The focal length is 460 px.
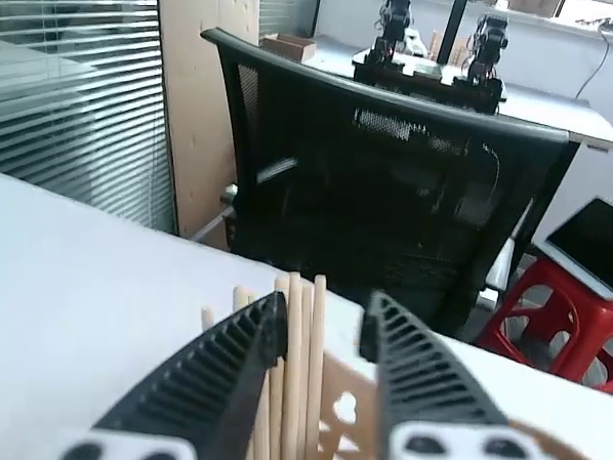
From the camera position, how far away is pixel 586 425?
385mm

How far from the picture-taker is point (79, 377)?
33.6 centimetres

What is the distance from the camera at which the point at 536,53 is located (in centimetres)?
186.1

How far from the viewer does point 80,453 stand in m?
0.073

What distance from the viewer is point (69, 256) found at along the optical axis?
43.9 cm

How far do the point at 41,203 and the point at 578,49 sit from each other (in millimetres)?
2009

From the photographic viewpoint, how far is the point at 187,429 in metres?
0.084

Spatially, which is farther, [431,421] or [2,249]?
[2,249]

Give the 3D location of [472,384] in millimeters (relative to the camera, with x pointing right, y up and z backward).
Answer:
(33, -31, -92)

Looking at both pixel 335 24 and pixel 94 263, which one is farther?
pixel 335 24

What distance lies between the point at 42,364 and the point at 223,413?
31.2 centimetres

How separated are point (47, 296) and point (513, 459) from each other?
1.337ft

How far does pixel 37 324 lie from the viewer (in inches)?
14.49

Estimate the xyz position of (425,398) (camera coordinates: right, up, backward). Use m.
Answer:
(0.023, -0.033, -0.090)

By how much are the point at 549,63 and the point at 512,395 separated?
1862mm

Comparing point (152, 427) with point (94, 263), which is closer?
point (152, 427)

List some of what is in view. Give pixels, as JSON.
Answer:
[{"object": "standing chopsticks", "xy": [301, 363]}, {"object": "red stool", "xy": [560, 311]}, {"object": "black mesh chair", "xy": [385, 178]}]

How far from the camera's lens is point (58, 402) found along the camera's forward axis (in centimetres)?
31.7
